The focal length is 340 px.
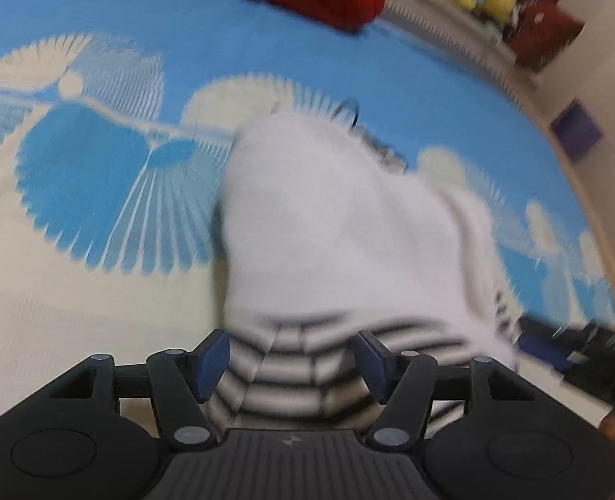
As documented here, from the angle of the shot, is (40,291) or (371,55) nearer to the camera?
(40,291)

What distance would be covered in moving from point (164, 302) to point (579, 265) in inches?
33.61

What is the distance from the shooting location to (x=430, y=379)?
8.4 centimetres

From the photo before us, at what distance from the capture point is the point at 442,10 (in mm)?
934

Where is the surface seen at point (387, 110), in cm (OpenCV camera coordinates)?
(13.0, -22.4, 50.6)

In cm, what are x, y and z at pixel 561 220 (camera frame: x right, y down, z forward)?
(63.5, -7.5, 67.3)

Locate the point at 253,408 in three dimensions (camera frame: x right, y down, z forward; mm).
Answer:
(-25, 74, 146)

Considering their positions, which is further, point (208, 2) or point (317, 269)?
point (208, 2)

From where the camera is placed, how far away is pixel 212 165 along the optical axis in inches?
12.30

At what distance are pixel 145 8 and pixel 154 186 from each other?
377 mm

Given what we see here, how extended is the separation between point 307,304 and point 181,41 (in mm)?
425

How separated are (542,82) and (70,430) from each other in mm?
1706

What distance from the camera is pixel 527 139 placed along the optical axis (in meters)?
0.840

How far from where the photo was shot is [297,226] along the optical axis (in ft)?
0.601

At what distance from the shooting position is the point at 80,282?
204mm

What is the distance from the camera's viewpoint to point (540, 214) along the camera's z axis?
2.002 ft

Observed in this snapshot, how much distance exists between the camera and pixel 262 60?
0.437 m

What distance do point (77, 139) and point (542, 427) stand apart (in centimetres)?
36.3

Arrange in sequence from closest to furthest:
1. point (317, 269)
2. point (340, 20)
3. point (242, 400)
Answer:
point (242, 400), point (317, 269), point (340, 20)

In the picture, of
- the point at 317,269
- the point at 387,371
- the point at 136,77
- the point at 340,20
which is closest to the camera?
the point at 387,371

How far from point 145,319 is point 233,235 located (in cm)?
9.1

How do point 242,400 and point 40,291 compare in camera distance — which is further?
point 40,291

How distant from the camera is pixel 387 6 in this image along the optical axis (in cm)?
90.4
